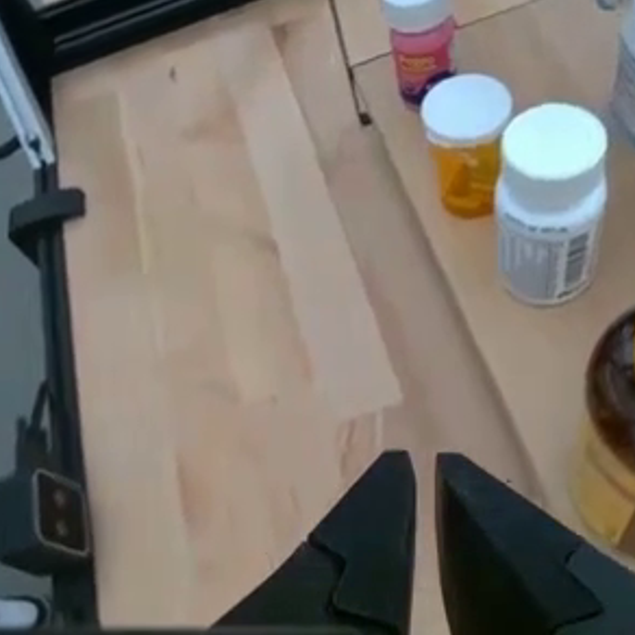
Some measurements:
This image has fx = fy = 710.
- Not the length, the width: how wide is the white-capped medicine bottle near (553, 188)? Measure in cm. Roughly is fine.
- 4 cm.
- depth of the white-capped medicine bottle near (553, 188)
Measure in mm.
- 289 mm.
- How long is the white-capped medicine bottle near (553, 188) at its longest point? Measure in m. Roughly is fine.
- 0.09 m.
